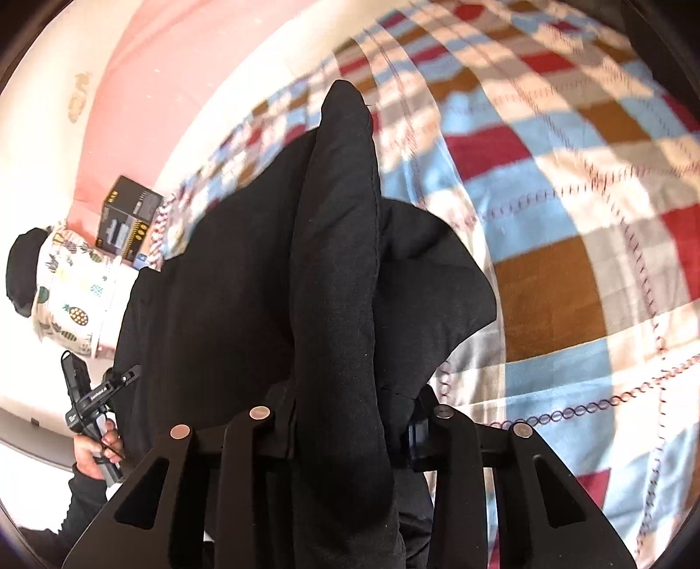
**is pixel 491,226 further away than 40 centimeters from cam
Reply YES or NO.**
NO

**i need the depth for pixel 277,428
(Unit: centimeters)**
7.7 centimeters.

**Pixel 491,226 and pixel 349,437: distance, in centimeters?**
Straight line: 17.4 centimeters.

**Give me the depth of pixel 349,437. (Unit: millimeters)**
Approximately 76 millimeters.

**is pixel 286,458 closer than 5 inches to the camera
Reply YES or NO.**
YES

